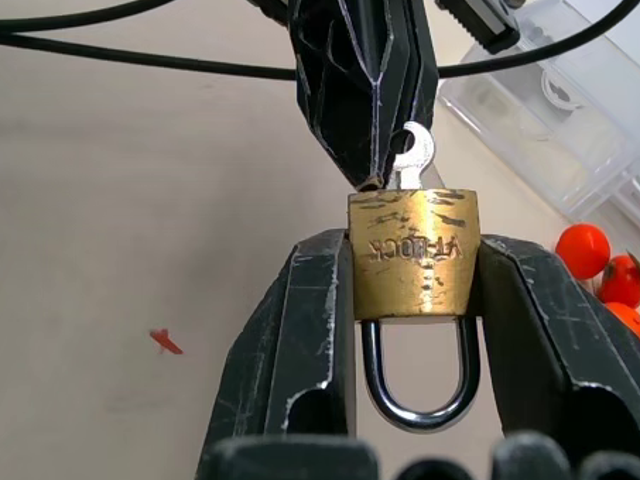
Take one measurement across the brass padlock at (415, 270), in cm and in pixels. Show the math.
Actual size ~ 2.3 cm
Edge pixels: (413, 189), (417, 316)
Size in the image = sqrt((417 - 413)**2 + (316 - 189)**2) = 127 px
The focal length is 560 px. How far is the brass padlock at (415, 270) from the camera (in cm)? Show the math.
Distance = focal length * actual size / size in the image = 560 * 2.3 / 127 = 10.1 cm
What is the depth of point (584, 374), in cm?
6.3
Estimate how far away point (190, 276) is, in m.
0.253
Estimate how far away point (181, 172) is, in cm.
28.6
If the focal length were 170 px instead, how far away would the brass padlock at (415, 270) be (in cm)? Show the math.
Distance = focal length * actual size / size in the image = 170 * 2.3 / 127 = 3.1 cm
